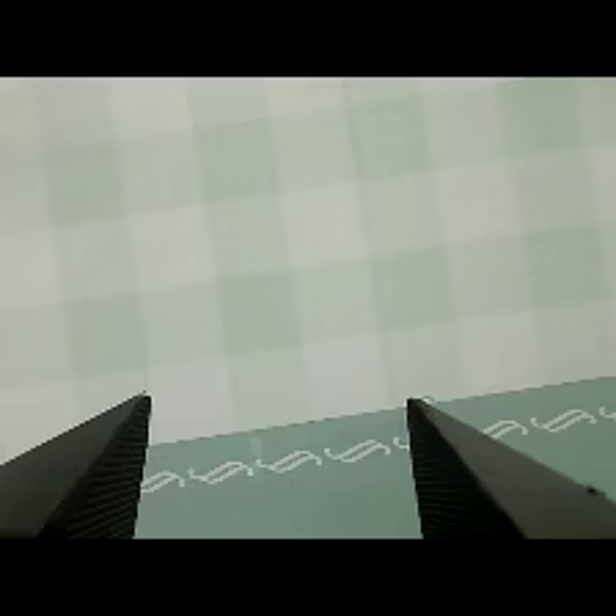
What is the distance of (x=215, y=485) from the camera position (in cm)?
33.2

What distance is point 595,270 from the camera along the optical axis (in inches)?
13.13

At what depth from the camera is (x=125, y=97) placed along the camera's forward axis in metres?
0.336

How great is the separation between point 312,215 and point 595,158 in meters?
0.147

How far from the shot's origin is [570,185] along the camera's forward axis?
33.5 cm

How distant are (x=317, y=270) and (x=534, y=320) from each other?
11.2 cm

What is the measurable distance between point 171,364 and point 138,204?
0.083 metres

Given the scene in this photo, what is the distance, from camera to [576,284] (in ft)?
1.094

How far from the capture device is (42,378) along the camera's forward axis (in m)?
0.333

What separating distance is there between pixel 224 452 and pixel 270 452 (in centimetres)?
2.3

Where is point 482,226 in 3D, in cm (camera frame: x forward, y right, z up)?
(33.4, 9.9, 4.7)

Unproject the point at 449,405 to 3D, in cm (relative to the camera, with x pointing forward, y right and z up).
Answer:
(33.2, 8.2, -4.4)

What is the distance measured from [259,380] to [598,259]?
18.1cm

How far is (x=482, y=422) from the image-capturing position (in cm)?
33.2

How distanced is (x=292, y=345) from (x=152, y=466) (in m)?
0.093

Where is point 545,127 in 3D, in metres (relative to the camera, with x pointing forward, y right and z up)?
(0.335, 0.131, 0.097)

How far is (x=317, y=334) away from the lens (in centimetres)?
33.3

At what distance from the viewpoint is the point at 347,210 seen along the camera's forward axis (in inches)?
13.17
